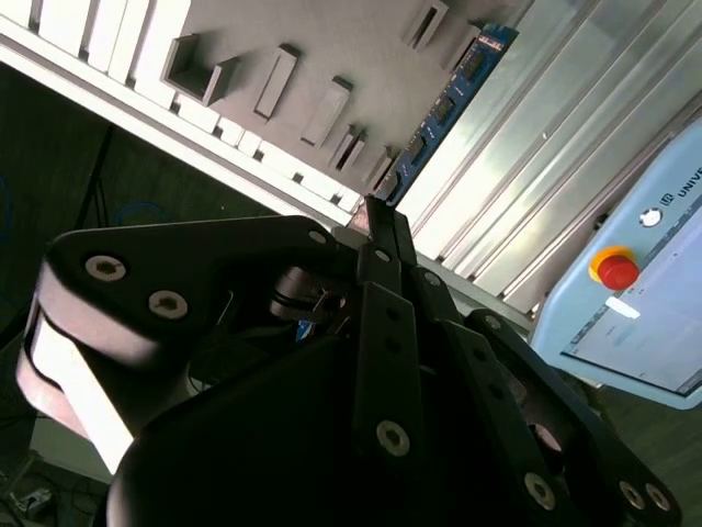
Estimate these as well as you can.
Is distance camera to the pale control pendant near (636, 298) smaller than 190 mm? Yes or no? no
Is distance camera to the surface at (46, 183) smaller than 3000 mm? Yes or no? yes
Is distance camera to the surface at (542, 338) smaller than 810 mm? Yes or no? yes
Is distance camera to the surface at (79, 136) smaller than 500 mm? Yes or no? no
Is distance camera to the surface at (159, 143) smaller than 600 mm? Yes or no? yes
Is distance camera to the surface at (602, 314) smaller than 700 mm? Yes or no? yes
